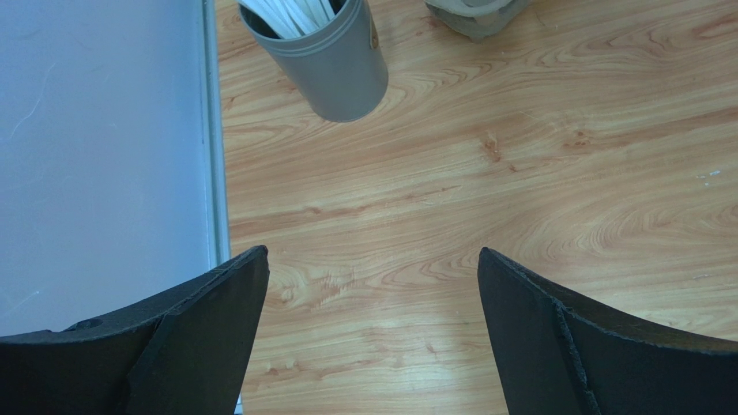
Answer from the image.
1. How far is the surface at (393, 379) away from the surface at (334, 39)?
I'd say 332 mm.
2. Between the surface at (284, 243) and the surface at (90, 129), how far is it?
Approximately 224 mm.
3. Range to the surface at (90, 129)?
Close to 366 mm.
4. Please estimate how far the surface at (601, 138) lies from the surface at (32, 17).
It's about 555 mm.
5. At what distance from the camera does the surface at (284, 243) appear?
440 mm.
